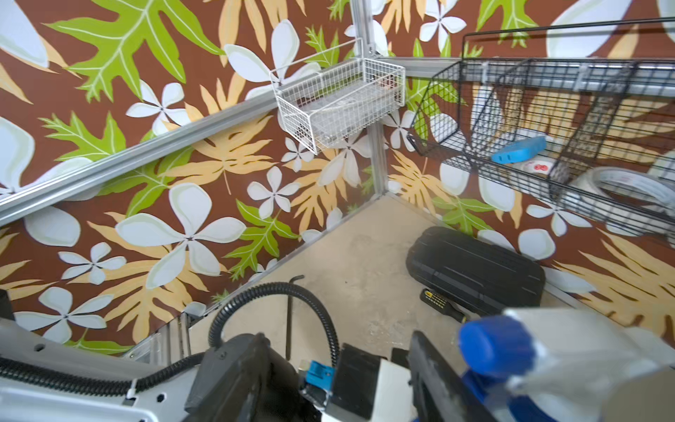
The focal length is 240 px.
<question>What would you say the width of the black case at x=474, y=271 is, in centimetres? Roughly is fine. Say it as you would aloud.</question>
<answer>Fourteen centimetres.</answer>
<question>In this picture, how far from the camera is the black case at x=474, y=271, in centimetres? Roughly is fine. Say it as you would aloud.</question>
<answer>Forty-nine centimetres.</answer>
